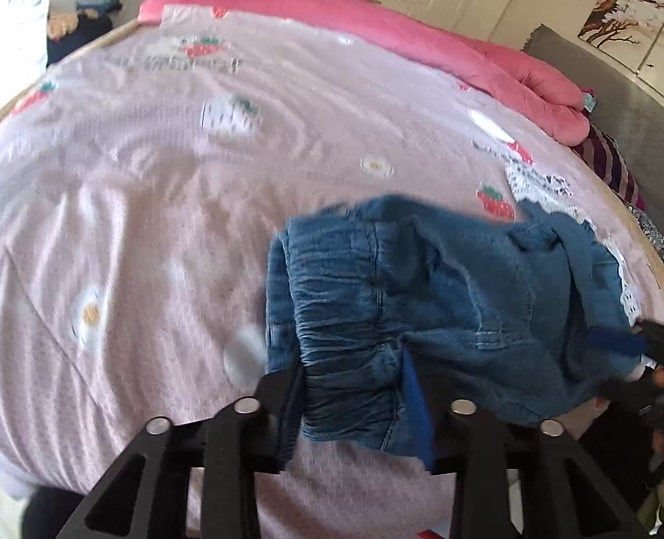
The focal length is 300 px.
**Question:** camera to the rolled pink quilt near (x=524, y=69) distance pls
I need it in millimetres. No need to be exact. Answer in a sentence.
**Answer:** The picture puts the rolled pink quilt near (x=524, y=69) at a depth of 819 mm.

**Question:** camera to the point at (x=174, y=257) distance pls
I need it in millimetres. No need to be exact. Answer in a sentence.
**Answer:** The picture puts the point at (x=174, y=257) at a depth of 151 mm.

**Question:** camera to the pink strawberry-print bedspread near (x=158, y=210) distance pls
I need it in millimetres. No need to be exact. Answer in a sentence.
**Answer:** The picture puts the pink strawberry-print bedspread near (x=158, y=210) at a depth of 166 mm.

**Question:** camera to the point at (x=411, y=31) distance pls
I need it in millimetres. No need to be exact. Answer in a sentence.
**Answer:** The picture puts the point at (x=411, y=31) at a depth of 562 mm.

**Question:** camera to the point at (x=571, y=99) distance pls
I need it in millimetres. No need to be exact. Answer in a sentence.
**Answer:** The picture puts the point at (x=571, y=99) at a depth of 824 mm.

